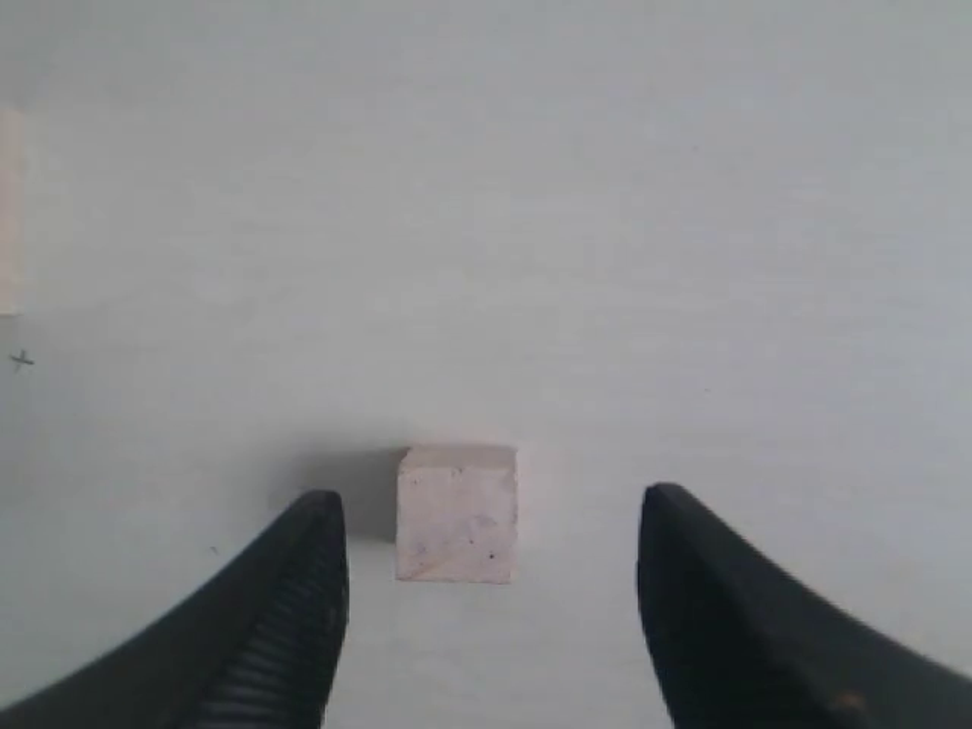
The remaining forward travel before the fingers are even with the pale wood cube at pixel (457, 489) is 111 millimeters.
The lateral shift required before the jaws line up with the pale wood cube at pixel (457, 489) is 9 millimeters left.
